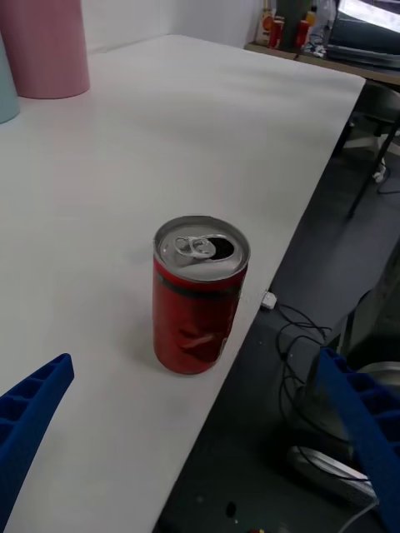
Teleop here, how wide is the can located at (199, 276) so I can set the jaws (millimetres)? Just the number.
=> 49
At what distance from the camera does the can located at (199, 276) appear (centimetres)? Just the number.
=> 16.3
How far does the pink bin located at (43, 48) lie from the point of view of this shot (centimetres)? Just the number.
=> 51.6
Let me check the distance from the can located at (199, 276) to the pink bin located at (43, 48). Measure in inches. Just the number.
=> 21.9
